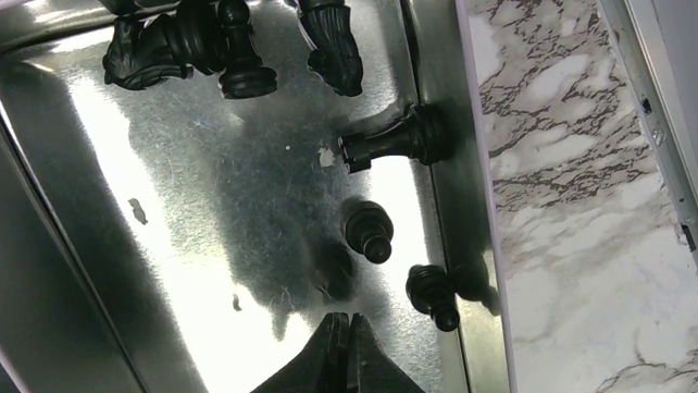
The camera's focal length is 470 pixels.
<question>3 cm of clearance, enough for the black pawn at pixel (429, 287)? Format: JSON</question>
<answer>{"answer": true}</answer>
